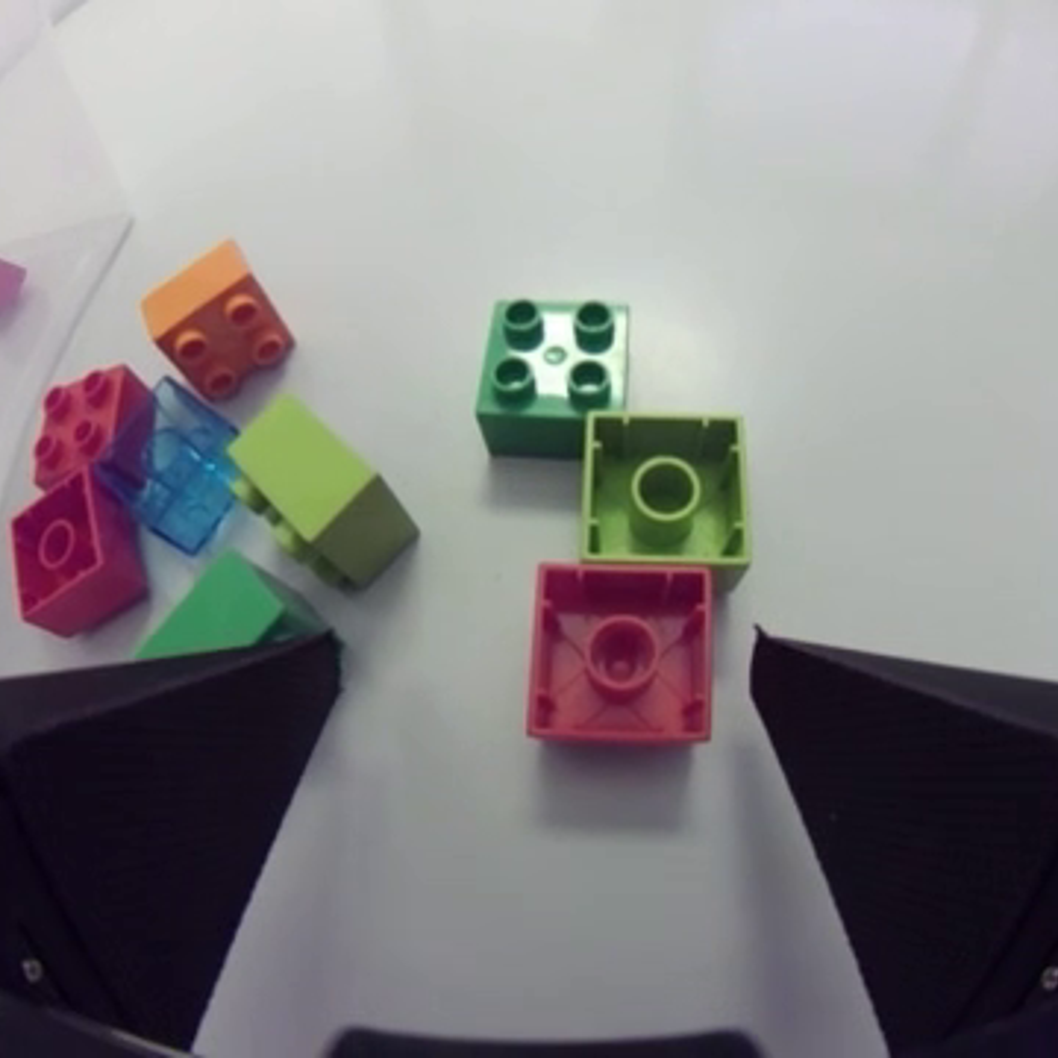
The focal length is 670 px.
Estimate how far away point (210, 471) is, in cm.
14.2
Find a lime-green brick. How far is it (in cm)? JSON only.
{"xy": [330, 509], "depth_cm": 12.0}
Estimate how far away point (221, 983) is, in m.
0.107
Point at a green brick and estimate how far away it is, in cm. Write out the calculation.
Position in the image: (553, 371)
Opposite edges: (550, 457), (555, 304)
Span in the image = sqrt((555 - 550)^2 + (457 - 304)^2) = 153 px
Real span: about 3.5 cm
Depth = focal length * real span / span in the image = 670 * 3.5 / 153 = 15.3 cm
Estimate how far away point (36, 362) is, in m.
0.186
